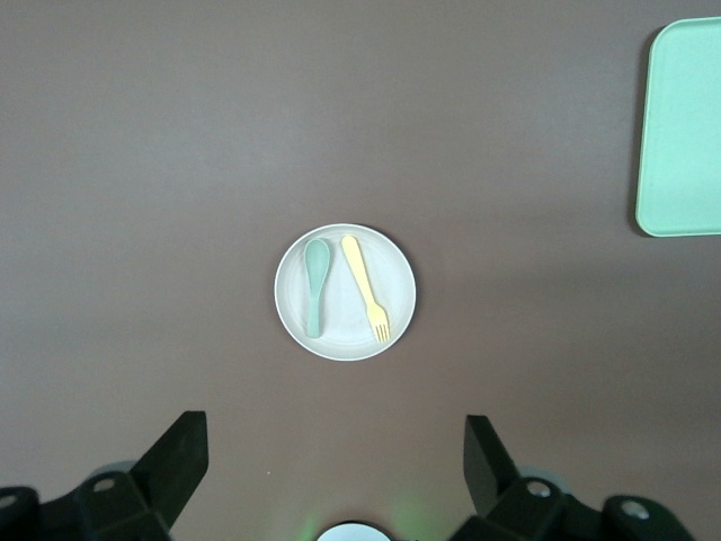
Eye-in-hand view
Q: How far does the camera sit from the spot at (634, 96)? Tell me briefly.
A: I'd estimate 55.7 centimetres.
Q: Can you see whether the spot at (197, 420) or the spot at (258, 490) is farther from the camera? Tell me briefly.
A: That would be the spot at (258, 490).
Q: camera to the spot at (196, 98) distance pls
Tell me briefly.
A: Maybe 58.4 centimetres.
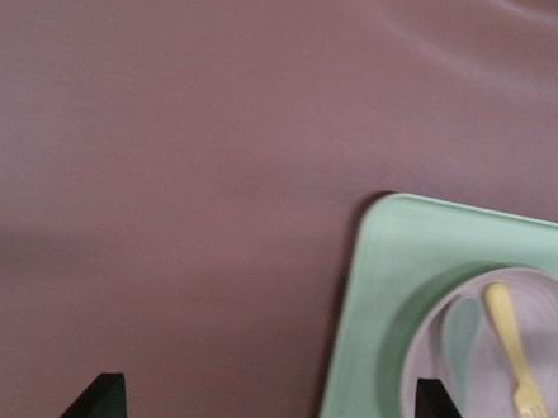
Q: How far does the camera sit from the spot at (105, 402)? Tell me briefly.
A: I'd estimate 13.9 centimetres.
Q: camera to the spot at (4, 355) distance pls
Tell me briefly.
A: Maybe 34.8 centimetres.
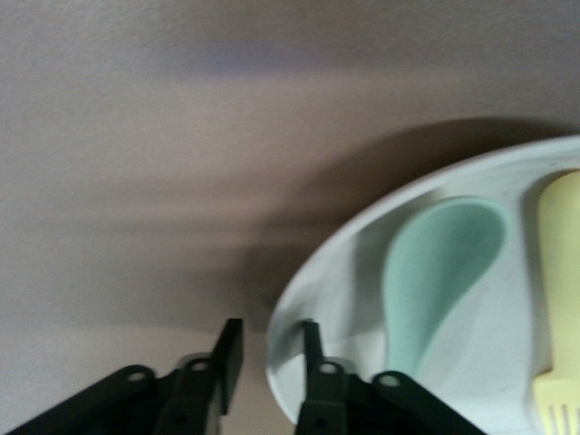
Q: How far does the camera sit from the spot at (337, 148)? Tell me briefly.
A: I'd estimate 11.6 centimetres.
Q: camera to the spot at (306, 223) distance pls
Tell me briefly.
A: Maybe 13.3 centimetres.
